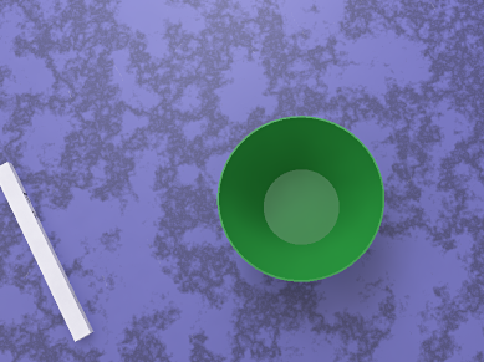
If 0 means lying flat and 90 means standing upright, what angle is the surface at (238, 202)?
63 deg.
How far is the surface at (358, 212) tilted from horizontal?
62 deg.
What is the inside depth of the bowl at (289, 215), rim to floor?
8.1 cm.
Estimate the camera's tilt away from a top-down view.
11 deg.
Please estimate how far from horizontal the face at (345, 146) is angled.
65 deg.
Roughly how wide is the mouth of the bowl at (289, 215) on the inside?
16.9 cm.
